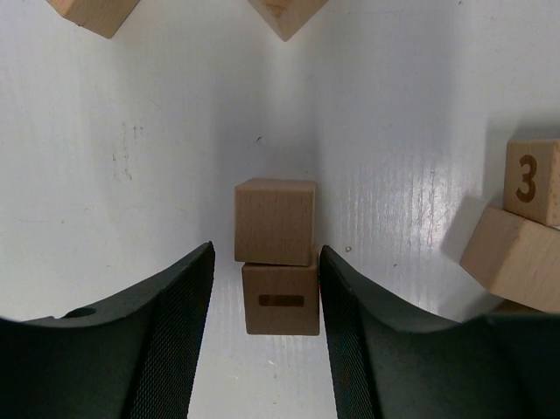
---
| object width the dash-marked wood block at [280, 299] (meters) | 0.029 |
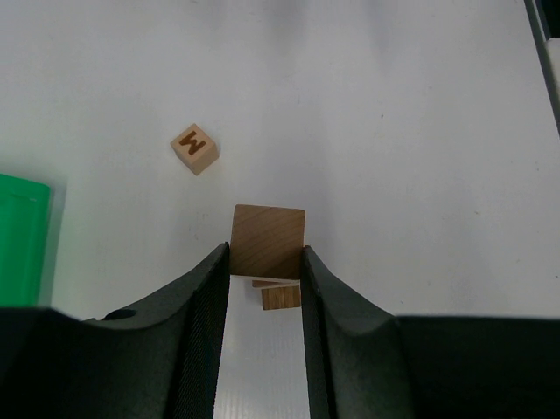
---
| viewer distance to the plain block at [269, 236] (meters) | 0.141 |
